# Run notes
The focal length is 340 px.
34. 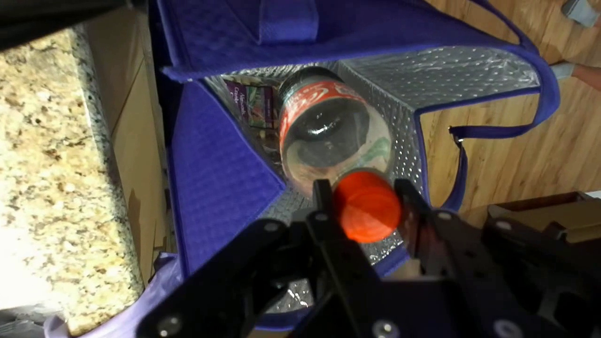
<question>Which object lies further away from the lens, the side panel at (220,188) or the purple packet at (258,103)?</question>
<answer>the purple packet</answer>
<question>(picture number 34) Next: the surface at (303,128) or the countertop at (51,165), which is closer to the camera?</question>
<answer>the surface at (303,128)</answer>
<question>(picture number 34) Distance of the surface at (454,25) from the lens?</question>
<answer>263 millimetres</answer>
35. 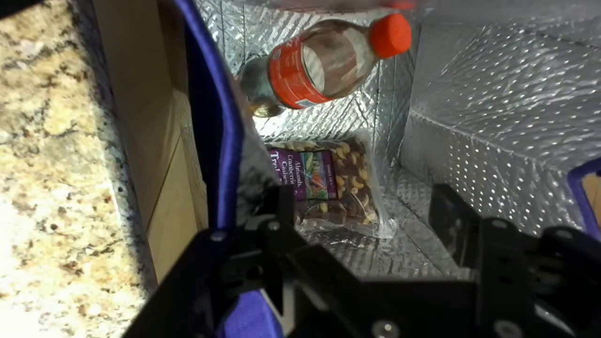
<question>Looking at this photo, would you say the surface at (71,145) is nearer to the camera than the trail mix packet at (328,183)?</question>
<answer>yes</answer>
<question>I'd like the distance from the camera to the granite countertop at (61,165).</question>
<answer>238 millimetres</answer>
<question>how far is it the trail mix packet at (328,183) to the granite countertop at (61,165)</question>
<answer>282 millimetres</answer>
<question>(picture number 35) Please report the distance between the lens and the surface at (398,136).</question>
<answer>512 millimetres</answer>
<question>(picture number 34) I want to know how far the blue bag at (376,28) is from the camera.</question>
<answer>227 millimetres</answer>
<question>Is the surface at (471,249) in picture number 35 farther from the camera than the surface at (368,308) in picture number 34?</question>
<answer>yes</answer>
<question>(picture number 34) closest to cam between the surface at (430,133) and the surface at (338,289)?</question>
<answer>the surface at (338,289)</answer>
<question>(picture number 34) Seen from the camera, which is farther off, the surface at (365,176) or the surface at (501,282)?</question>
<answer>the surface at (365,176)</answer>
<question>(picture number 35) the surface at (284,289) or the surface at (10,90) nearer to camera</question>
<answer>the surface at (284,289)</answer>
